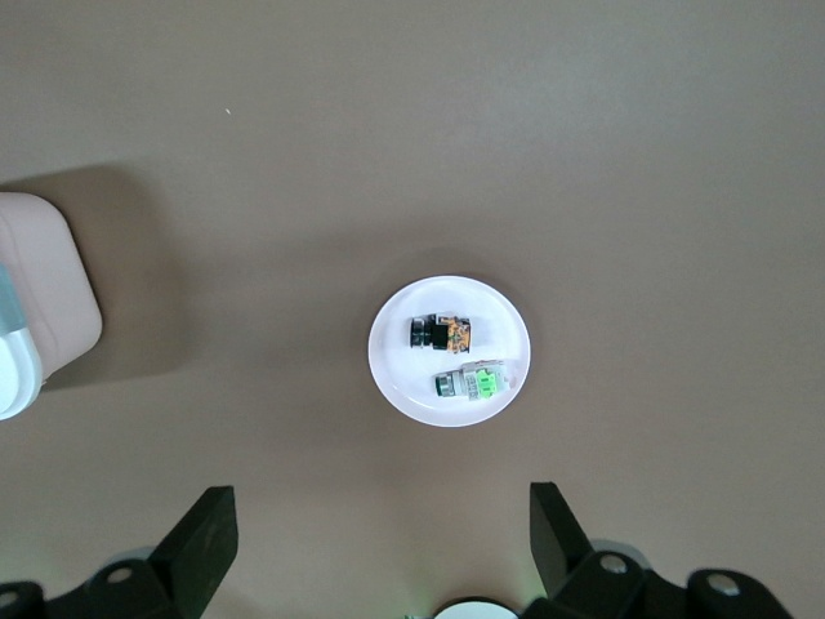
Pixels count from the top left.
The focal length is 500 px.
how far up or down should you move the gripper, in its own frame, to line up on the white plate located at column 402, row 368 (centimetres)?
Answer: 5.6 cm down
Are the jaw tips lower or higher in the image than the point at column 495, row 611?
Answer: higher
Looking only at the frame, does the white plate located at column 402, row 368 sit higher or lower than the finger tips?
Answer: higher
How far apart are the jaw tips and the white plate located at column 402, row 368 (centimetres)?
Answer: 42.7 cm
